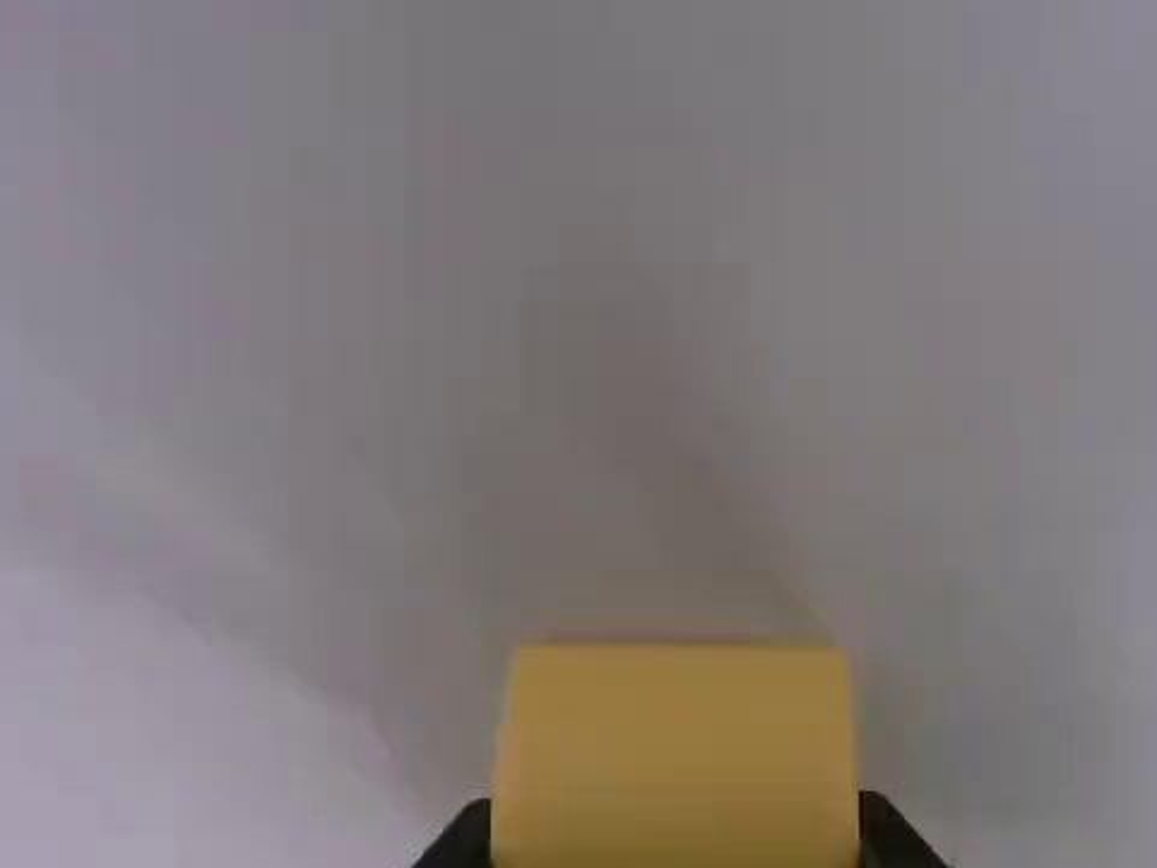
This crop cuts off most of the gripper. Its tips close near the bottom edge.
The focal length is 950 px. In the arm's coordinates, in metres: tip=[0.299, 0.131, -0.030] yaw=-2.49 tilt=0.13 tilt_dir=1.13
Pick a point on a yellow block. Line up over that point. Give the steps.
Yellow block: at (674, 809)
Spot straight below the gripper: (683, 849)
Gap right in the image: about 0.001 m
Gap up in the image: about 0.016 m
Image right, in the arm's axes = (cos(yaw), sin(yaw)) = (cos(-2.49), sin(-2.49)) = (-0.795, -0.606)
Image up, in the arm's axes = (-sin(yaw), cos(yaw)) = (0.606, -0.795)
Move = gap right * image right + gap up * image up = 0.001 * (-0.795, -0.606) + 0.016 * (0.606, -0.795) = (0.009, -0.013) m
Target = tip + move = (0.299, 0.131) + (0.009, -0.013) = (0.308, 0.118) m
Distance to move = sqrt(0.009^2 + (-0.013)^2) = 0.016 m
Lined up before moving (within 0.02 m)? 0.016 < 0.02, so yes
